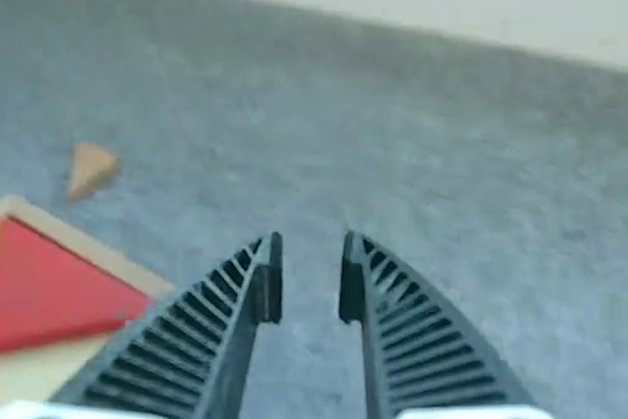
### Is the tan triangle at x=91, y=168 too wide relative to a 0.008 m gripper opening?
yes

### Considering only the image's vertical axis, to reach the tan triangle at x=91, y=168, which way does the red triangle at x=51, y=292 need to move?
up

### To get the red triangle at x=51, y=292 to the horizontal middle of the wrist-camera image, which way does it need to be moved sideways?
right

